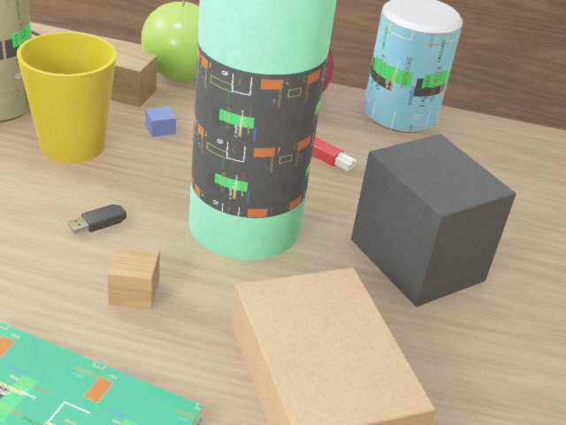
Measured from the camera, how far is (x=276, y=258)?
60.4 cm

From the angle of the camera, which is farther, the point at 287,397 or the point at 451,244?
the point at 451,244

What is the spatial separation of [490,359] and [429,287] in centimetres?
6.5

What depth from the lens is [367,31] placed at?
1.047m

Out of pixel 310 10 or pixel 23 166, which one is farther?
pixel 23 166

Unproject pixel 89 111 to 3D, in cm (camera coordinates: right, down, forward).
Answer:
(-15.5, -8.1, 64.1)

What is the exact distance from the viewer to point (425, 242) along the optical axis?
1.798 feet

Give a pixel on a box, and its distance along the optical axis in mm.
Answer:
[430,217], 537 mm

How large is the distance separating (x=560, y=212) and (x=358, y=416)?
336mm

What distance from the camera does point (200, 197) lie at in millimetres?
584

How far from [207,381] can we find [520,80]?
0.702 meters

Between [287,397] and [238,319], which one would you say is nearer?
[287,397]

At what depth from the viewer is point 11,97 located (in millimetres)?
693

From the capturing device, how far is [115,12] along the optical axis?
1111 mm

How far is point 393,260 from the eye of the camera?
1.922ft

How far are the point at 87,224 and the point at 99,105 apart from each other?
10.6 cm

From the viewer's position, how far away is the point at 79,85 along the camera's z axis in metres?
0.619

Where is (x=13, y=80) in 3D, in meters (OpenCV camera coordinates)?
(-0.231, -0.113, 0.686)

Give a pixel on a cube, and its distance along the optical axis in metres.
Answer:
[133,277], 0.528 metres
